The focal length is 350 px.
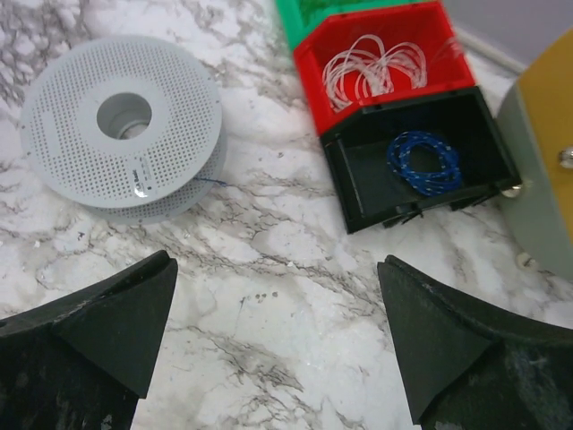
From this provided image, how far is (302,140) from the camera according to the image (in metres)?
0.44

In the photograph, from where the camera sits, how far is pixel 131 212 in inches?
15.56

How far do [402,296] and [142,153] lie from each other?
308 millimetres

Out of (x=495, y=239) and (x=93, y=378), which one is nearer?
(x=93, y=378)

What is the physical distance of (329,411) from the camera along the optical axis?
35.8 centimetres

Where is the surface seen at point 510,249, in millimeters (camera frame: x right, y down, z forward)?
(268, 39, 420)

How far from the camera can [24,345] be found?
2.61 inches

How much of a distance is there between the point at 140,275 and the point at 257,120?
0.35 m

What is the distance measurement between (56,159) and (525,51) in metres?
0.60

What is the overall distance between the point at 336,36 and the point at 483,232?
0.974 feet

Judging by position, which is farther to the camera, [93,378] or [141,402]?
[141,402]

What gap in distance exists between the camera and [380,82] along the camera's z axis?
18.06 inches

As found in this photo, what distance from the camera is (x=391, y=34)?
438 millimetres

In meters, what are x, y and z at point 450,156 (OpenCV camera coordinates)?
(0.201, -0.076, 0.435)

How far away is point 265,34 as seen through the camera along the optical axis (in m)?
0.48

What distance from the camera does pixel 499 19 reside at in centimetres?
47.2

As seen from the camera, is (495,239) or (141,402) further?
(495,239)

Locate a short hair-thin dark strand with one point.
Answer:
(211, 181)

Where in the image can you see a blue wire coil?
(426, 160)

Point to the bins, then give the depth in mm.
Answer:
[372,172], 431 mm
